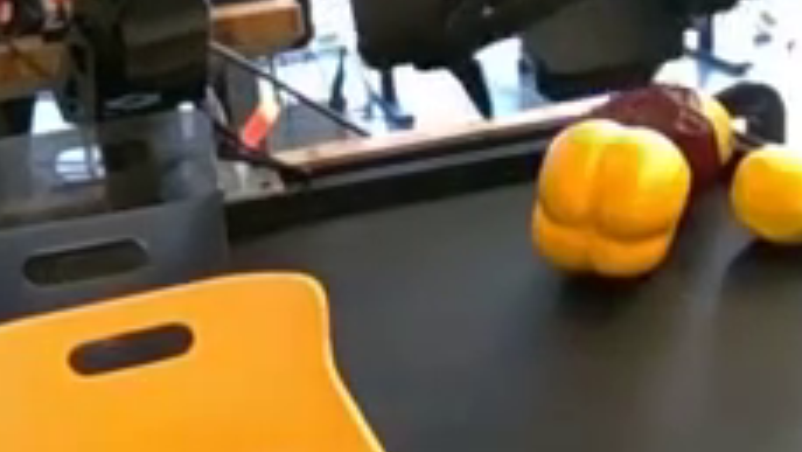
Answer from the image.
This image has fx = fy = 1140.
The physical width of the yellow bell pepper at x=618, y=173 comes out to 7.1 cm.
The range from the camera to the yellow bell pepper at x=618, y=173 is 55.2 cm.
From where the picture was taken, the yellow fruit at x=789, y=190 is about 57.2 cm away.
